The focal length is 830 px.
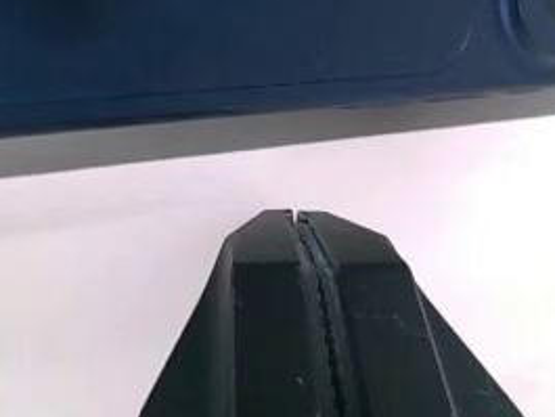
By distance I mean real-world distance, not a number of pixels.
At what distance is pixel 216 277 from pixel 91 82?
42 mm

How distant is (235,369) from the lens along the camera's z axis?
6.5cm

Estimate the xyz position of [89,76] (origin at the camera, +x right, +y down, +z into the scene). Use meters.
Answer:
(-0.025, -0.018, 0.108)

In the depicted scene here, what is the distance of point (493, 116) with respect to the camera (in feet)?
0.48

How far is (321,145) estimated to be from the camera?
0.408ft

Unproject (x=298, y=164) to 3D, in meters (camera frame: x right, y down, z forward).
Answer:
(0.003, -0.006, 0.121)

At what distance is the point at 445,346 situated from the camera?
2.84 inches

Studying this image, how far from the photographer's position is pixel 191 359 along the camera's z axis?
0.07 meters

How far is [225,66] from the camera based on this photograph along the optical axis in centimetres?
11.3

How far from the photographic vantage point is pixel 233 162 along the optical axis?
115 millimetres

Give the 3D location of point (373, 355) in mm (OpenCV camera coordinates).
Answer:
(8, 12, 68)

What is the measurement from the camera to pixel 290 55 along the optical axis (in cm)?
11.5

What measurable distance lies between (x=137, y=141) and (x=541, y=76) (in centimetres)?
7.5

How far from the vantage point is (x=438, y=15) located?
0.13m
